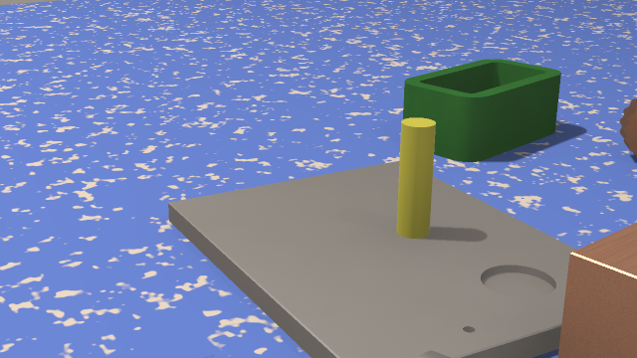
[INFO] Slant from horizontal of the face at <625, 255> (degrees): 0
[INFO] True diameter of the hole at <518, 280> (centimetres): 2.8
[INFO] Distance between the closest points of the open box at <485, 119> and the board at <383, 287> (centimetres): 4.2
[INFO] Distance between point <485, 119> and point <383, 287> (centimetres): 18.7
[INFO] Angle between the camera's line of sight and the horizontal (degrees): 20
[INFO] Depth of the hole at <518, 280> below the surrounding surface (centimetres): 0.3
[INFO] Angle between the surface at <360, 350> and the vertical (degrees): 90
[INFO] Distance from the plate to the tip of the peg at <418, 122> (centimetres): 4.8
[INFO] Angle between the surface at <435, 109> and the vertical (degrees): 0
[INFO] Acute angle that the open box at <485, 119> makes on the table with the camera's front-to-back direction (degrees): 45
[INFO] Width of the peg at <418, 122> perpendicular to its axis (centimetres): 1.4
